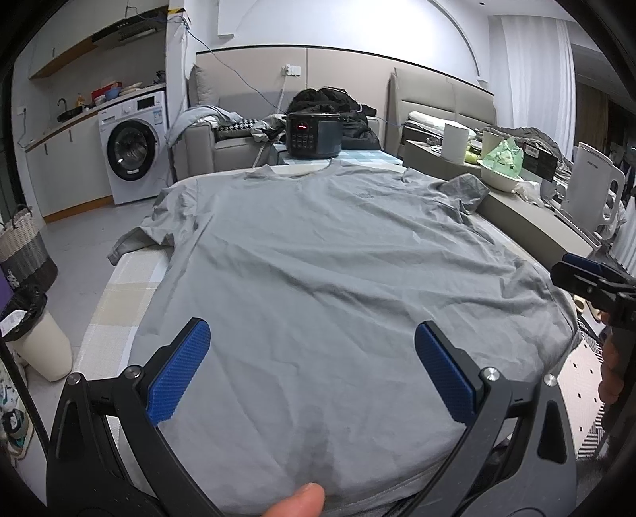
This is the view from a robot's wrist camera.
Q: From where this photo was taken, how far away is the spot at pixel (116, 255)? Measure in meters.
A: Close to 0.353 meters.
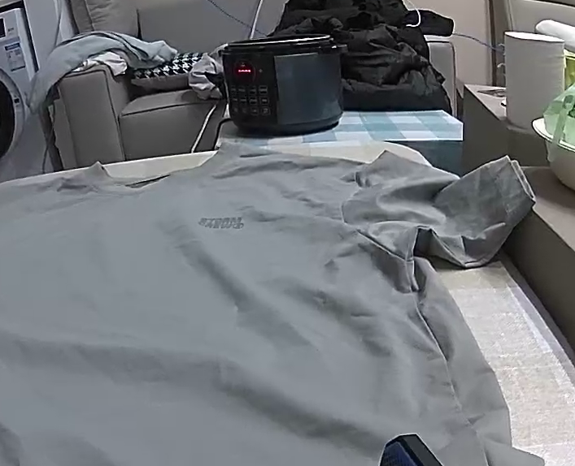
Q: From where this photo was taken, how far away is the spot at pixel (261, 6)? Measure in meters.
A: Close to 2.535 meters.
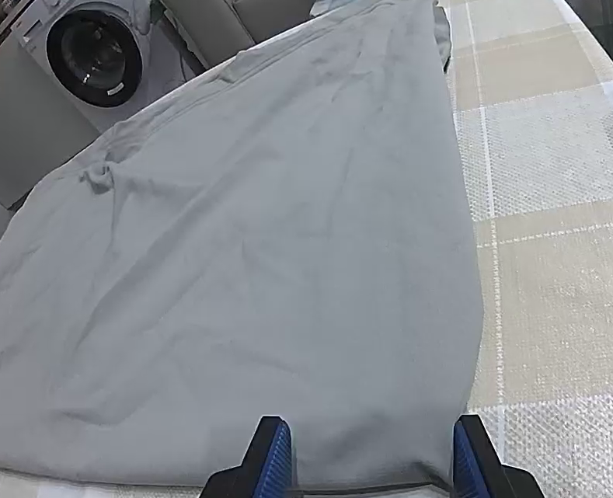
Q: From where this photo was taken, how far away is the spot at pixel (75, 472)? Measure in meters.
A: Close to 0.200 meters.
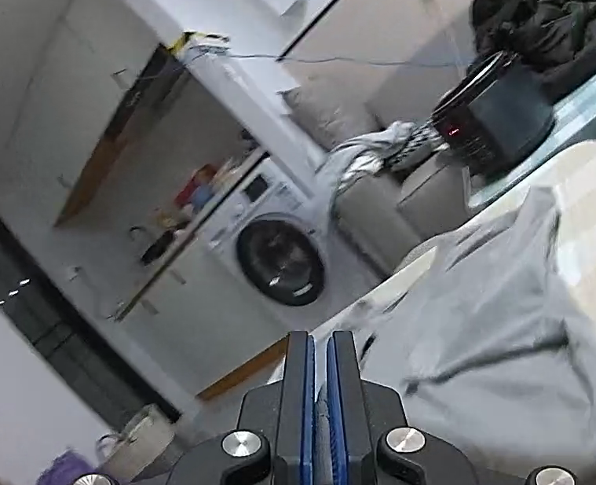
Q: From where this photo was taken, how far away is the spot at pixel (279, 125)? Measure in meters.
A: Close to 2.451 meters.
